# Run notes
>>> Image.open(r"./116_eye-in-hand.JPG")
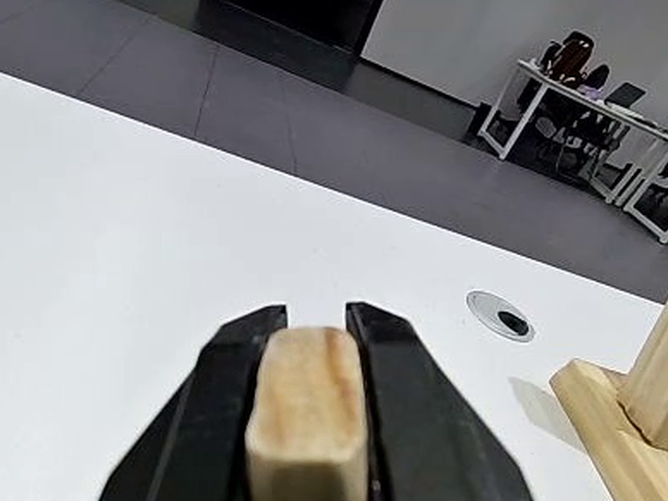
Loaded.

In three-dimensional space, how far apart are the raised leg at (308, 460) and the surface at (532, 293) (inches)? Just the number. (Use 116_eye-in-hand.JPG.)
18.9
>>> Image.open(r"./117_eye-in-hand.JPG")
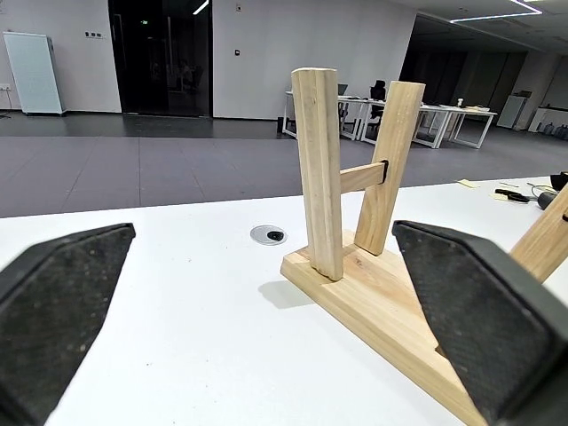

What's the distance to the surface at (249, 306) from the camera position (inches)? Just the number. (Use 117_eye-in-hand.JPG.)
11.7
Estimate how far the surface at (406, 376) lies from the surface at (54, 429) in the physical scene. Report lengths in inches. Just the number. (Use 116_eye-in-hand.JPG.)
6.7
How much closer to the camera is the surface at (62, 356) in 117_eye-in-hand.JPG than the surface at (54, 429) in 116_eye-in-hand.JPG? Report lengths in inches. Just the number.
5.0
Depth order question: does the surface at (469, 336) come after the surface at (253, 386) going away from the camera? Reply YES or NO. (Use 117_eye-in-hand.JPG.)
NO
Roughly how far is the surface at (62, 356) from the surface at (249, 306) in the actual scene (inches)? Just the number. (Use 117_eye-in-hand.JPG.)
9.6
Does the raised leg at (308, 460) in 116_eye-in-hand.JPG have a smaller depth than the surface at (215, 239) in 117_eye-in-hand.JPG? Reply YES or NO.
YES
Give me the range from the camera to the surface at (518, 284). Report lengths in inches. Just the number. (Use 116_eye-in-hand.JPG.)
19.6
